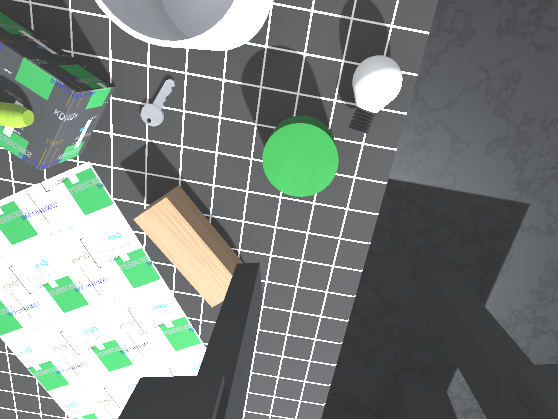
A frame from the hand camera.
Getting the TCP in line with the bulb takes 3.6 centimeters right and 7.7 centimeters up.
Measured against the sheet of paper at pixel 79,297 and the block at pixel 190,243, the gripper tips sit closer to the block.
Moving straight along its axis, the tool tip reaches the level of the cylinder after 13.3 centimeters.
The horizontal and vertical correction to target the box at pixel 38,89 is 19.6 centimeters left and 7.7 centimeters up.
